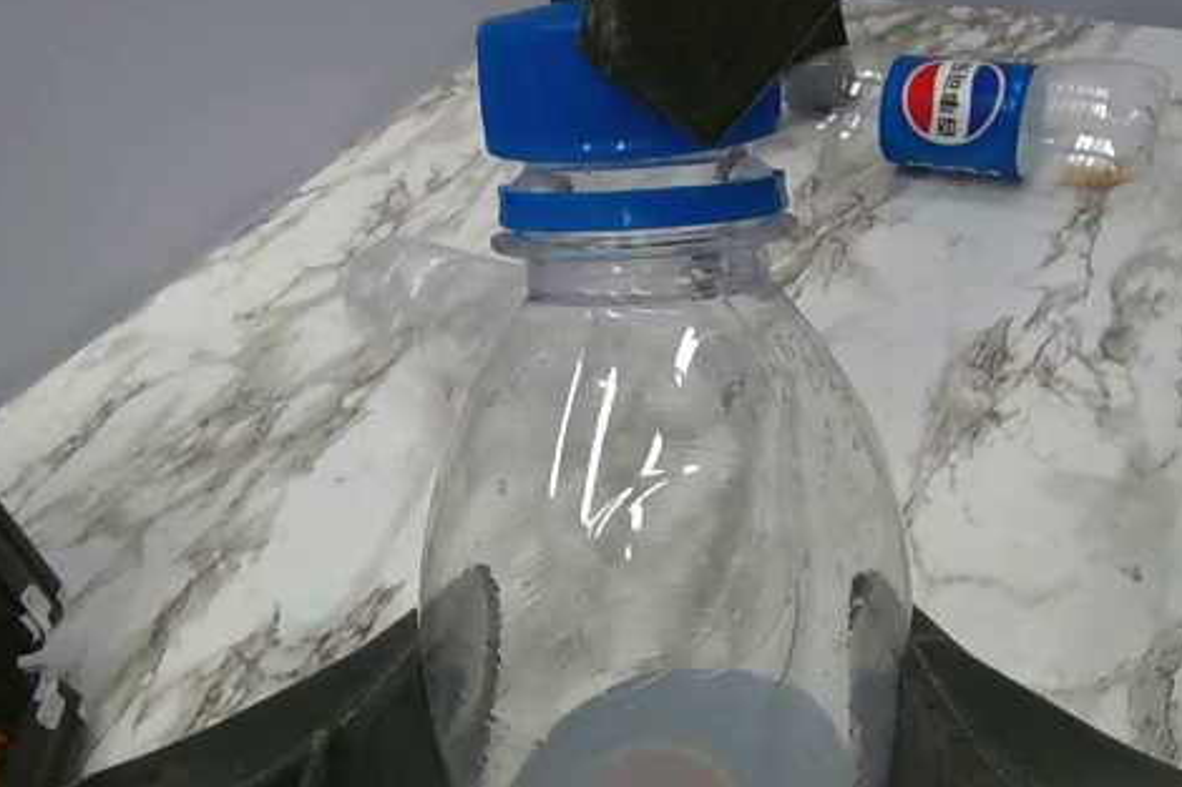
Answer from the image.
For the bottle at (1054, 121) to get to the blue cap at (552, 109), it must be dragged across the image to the left.
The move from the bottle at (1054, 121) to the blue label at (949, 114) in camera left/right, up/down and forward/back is 5.4 cm left, 0.5 cm up and 0.4 cm forward.
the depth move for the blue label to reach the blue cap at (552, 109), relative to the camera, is closer
